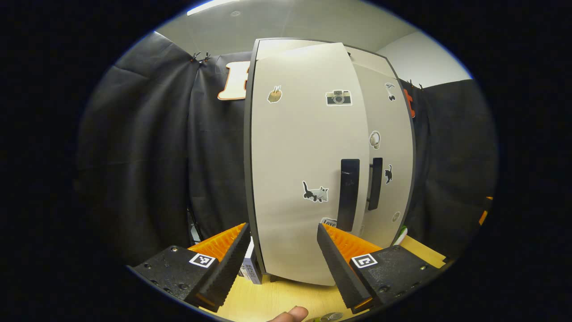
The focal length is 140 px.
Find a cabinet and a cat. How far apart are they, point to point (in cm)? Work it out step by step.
Cabinet: at (329, 156), depth ≈ 25.4 cm
Cat: at (315, 192), depth ≈ 26.8 cm
Difference in the image plane ≈ 8.2 cm
Depth difference = 26.8 − 25.4 = 1.4 cm
Straight-line distance = √(difference in the image plane² + depth difference²) = √(8.2² + 1.4²) = 8.3 cm
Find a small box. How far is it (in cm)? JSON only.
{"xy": [251, 267], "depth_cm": 36.2}
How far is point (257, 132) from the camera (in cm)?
29.5
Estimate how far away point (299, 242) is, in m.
0.290
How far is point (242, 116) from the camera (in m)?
0.632
